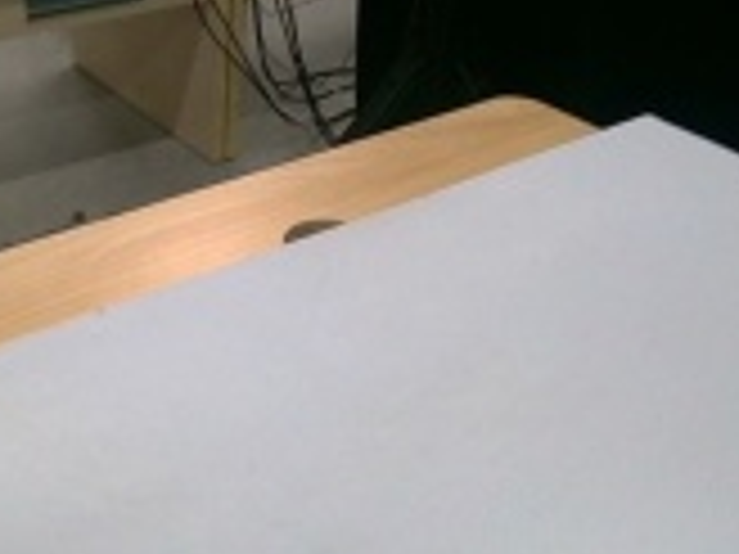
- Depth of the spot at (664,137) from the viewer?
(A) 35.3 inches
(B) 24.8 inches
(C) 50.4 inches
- (B) 24.8 inches
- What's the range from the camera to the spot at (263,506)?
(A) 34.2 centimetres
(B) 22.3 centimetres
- (A) 34.2 centimetres
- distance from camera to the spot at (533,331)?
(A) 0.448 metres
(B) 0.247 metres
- (A) 0.448 metres
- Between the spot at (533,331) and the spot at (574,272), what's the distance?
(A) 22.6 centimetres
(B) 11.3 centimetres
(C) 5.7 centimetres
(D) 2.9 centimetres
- (C) 5.7 centimetres
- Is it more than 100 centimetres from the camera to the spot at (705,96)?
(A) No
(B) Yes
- (B) Yes
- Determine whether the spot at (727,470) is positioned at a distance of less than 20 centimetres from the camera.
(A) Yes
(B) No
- (B) No
